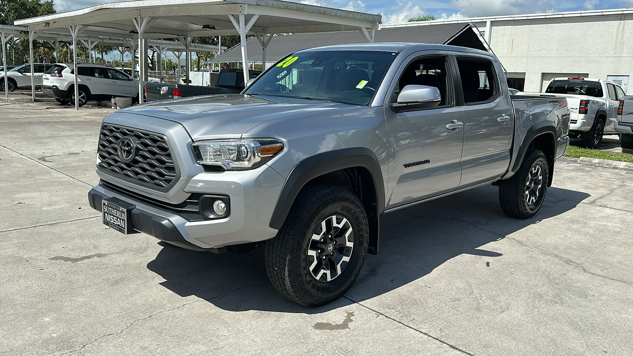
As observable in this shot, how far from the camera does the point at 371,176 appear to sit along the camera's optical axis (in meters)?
3.96

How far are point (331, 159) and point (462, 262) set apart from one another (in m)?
1.89

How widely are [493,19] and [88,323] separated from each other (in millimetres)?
27160

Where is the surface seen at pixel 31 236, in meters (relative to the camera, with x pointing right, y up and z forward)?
(-2.68, -0.55, 4.94)

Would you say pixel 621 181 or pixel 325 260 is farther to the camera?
pixel 621 181

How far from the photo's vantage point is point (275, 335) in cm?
331

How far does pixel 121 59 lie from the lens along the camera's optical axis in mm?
46500

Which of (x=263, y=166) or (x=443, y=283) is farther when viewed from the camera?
(x=443, y=283)

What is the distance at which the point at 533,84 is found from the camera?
85.1ft

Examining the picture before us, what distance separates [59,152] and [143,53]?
28.0ft

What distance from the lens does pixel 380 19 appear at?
15695mm

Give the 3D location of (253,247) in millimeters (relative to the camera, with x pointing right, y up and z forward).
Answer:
(-427, -471, 3582)

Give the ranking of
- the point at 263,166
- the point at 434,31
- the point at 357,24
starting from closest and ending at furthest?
the point at 263,166
the point at 357,24
the point at 434,31

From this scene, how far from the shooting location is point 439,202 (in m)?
6.98

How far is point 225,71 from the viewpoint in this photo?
1355 centimetres

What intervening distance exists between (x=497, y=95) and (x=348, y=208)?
2.63 metres

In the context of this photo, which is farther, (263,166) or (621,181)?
(621,181)

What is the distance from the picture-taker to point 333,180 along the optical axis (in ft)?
13.2

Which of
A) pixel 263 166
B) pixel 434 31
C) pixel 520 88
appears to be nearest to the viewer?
pixel 263 166

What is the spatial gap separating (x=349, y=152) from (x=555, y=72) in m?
24.8

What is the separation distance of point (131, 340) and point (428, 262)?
2602mm

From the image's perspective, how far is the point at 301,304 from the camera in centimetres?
369

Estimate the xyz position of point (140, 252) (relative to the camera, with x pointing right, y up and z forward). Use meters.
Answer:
(-1.58, -0.67, 4.70)
